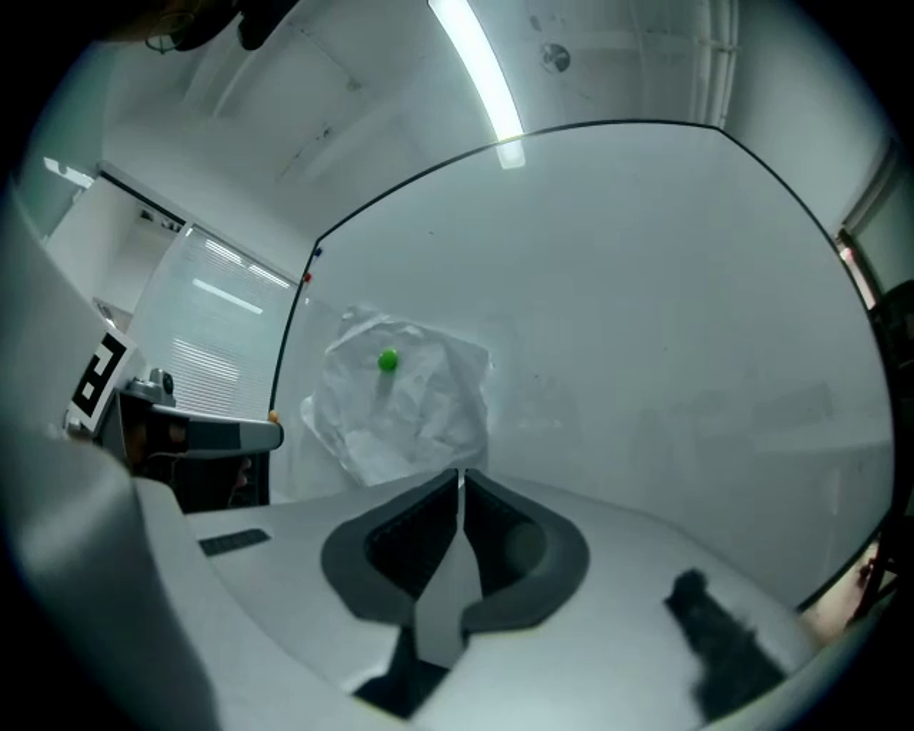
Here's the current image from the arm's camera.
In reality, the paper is 19.7 cm wide.
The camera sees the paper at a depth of 24.9 cm.
